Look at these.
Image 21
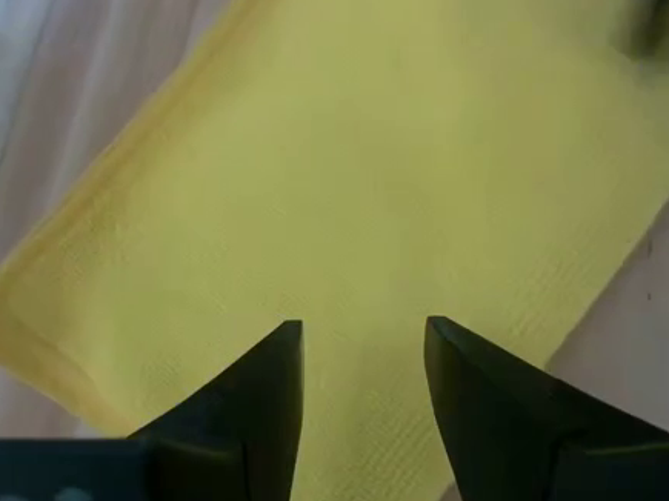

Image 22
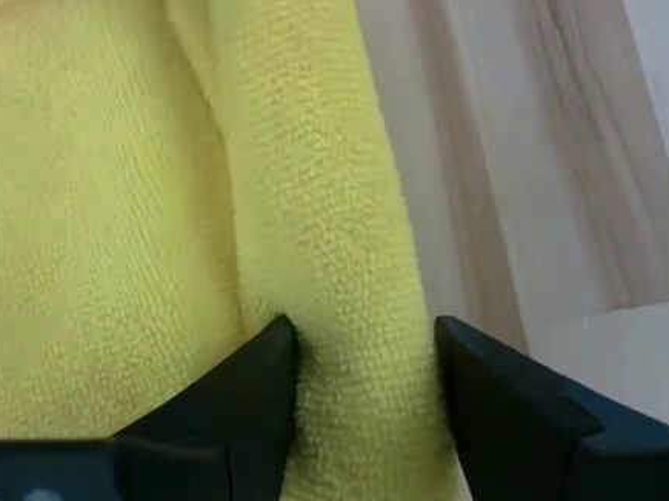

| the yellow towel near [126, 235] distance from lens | 11.9 cm |
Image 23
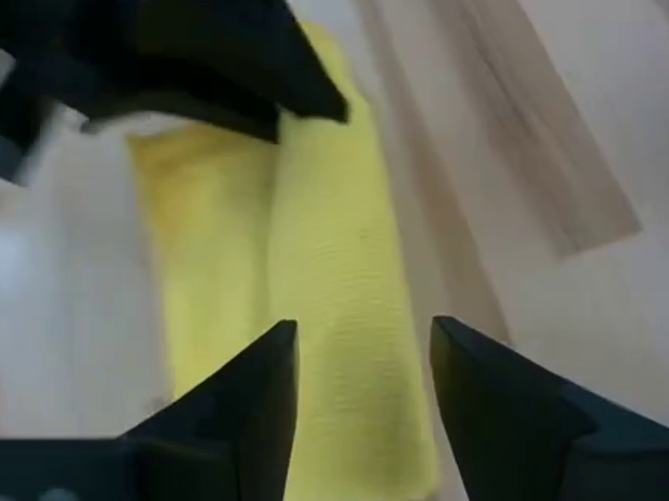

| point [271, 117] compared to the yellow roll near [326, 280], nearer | the yellow roll near [326, 280] |
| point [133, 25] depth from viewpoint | 14.4 cm |
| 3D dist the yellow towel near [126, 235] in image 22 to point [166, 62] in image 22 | 4.5 cm |
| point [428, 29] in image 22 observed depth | 12.4 cm |
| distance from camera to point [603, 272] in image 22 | 11.6 cm |
